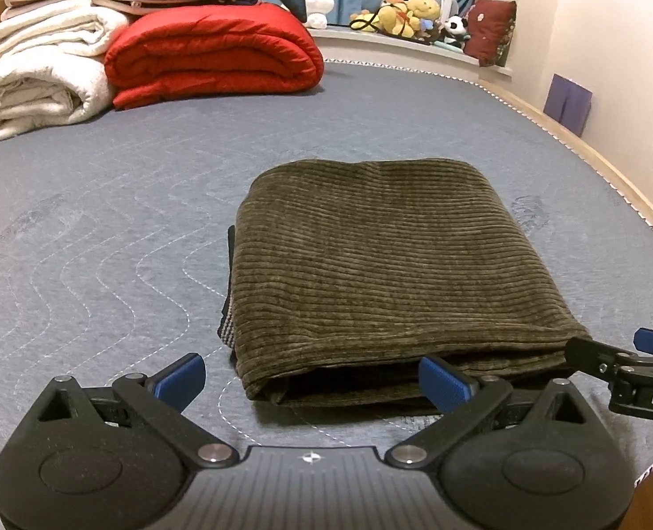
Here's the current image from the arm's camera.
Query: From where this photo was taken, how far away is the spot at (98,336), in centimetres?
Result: 23.5 centimetres.
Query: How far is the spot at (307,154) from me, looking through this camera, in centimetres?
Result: 50.6 centimetres.
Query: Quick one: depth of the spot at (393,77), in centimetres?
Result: 106.7 centimetres.
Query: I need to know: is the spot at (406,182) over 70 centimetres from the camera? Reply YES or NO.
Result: NO.
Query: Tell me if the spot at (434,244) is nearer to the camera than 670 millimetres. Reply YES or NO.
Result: YES.
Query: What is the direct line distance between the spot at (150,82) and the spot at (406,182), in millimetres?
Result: 735 millimetres.
